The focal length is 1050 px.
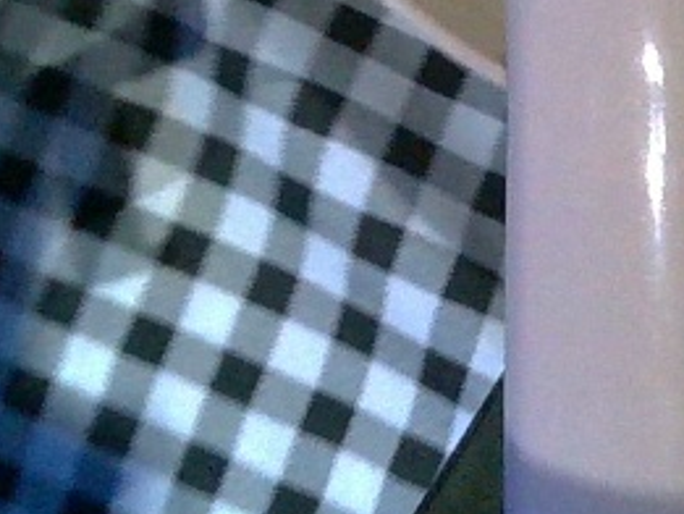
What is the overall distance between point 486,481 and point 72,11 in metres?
0.175

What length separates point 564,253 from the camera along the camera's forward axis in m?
0.077

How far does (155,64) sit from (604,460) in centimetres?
17.3

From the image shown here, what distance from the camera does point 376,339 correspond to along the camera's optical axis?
215 mm

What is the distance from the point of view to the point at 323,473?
0.724 feet

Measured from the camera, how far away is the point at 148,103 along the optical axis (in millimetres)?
227

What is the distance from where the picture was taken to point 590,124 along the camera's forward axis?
7.8 centimetres

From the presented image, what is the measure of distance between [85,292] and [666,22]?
174mm

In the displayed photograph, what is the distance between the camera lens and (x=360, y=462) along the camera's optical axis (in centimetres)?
21.8

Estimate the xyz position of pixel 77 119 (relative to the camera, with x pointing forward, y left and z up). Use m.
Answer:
(0.231, 0.054, 0.029)

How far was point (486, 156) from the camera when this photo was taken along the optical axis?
0.211m

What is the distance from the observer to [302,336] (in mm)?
221

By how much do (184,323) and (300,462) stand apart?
3.7 cm

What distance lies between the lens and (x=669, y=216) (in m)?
0.074

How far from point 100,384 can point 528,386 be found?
16.6 centimetres

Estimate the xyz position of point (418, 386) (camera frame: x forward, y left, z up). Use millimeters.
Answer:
(213, -16, -26)

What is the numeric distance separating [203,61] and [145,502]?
9.2 centimetres

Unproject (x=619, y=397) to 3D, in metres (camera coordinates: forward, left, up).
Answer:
(0.073, -0.020, -0.010)
